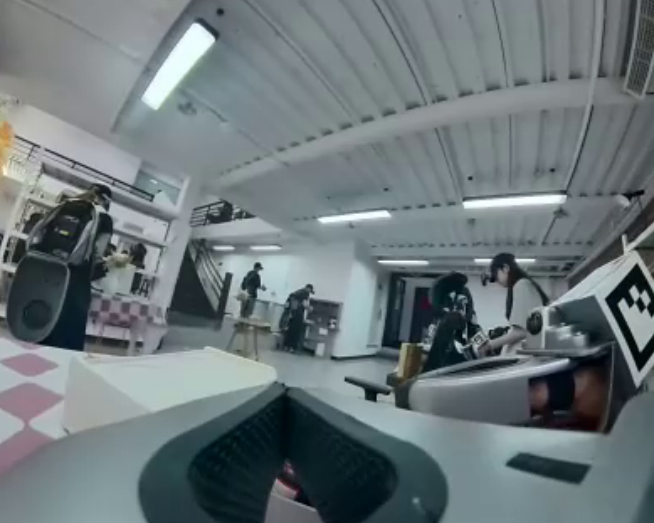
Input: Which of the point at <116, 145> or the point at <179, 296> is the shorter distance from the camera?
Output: The point at <116, 145>
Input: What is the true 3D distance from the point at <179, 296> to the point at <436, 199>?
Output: 19.2ft
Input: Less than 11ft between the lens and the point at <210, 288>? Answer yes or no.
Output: No
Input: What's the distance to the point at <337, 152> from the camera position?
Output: 9.0ft
